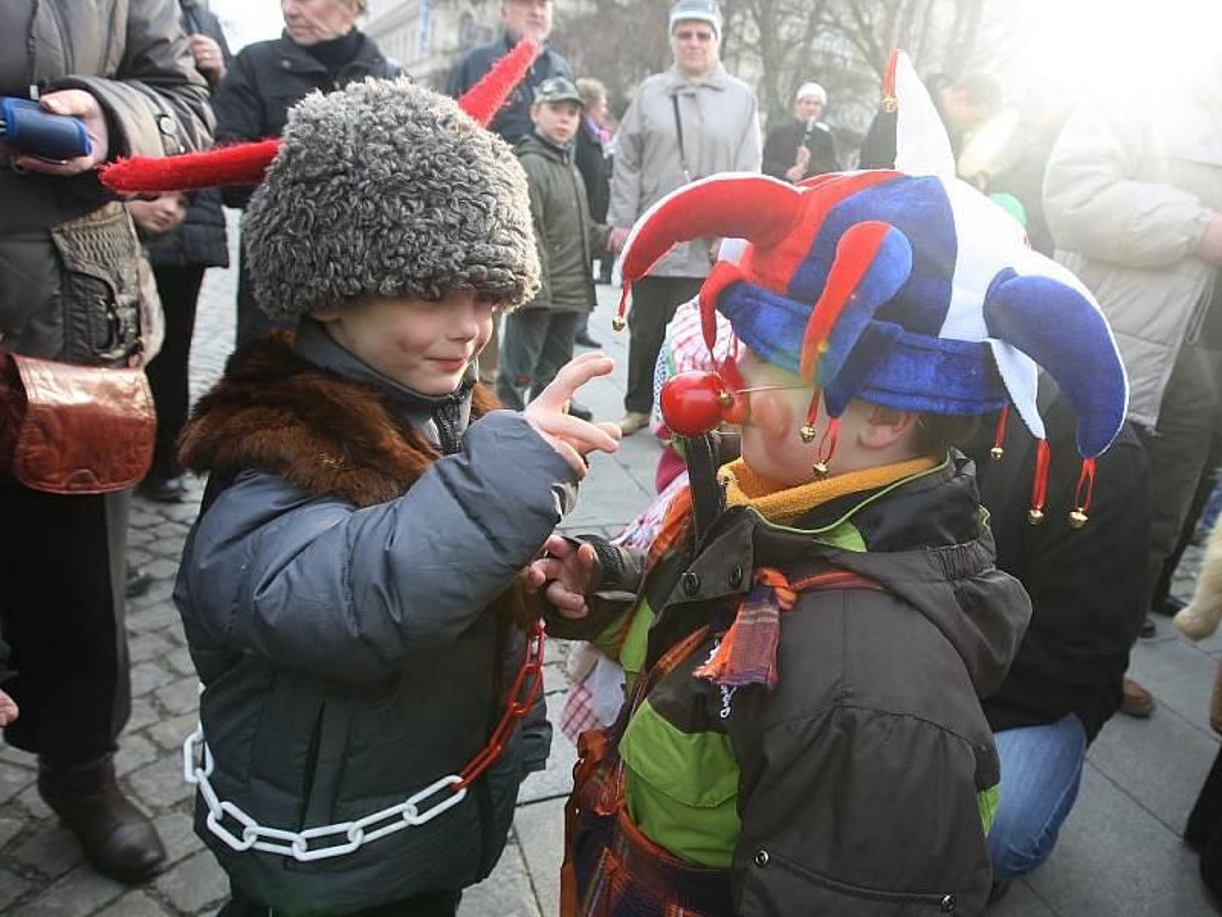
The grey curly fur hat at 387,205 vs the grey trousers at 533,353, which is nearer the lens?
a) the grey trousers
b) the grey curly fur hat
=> b)
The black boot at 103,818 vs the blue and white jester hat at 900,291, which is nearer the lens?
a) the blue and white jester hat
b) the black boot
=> a)
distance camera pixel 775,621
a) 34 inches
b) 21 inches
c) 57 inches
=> a)
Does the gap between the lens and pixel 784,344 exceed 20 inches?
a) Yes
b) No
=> a)
